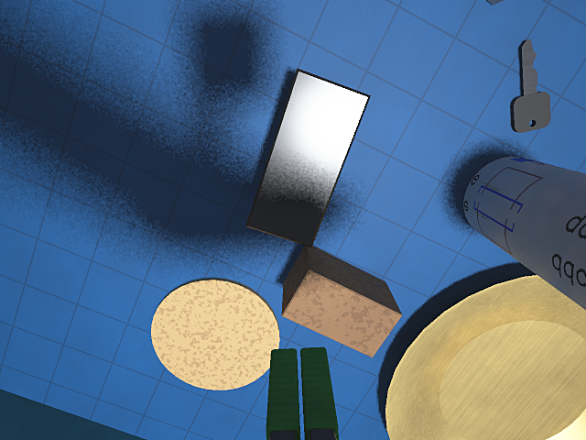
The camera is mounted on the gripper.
Find the depth of the block near [307, 158].
Answer:
Roughly 0.196m.
Find the depth of the box near [339, 301].
Answer:
Roughly 0.218m.
Find the depth of the key near [529, 96].
Answer:
Roughly 0.221m.
Find the depth of the coaster near [215, 334].
Answer:
Roughly 0.270m.
